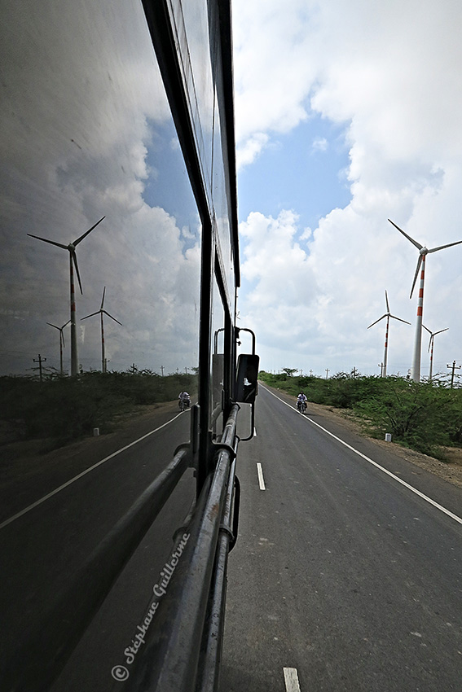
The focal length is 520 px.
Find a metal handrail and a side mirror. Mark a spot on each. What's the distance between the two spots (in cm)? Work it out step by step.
Metal handrail: at (191, 588), depth ≈ 100.5 cm
Side mirror: at (247, 378), depth ≈ 377.6 cm
Difference in the image plane ≈ 30.6 cm
Depth difference = 377.6 − 100.5 = 277.1 cm
Distance = √(difference in the image plane² + depth difference²) = √(30.6² + 277.1²) = 278.8 cm
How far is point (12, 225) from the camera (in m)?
0.546
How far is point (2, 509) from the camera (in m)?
0.539
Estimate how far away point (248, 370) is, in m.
3.736
